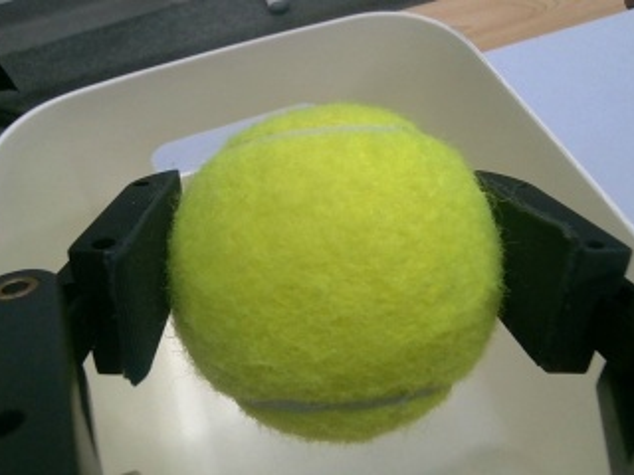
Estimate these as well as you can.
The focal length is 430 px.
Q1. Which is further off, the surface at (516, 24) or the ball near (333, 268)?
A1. the surface at (516, 24)

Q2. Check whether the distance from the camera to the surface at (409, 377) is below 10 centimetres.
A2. yes

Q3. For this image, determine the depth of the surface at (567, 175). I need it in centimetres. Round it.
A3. The camera is 14 centimetres from the surface at (567, 175).

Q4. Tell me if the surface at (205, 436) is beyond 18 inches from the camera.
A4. no

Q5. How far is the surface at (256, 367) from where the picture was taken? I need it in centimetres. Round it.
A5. Estimated at 8 centimetres.

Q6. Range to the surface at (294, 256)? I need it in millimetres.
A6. I'd estimate 75 millimetres.

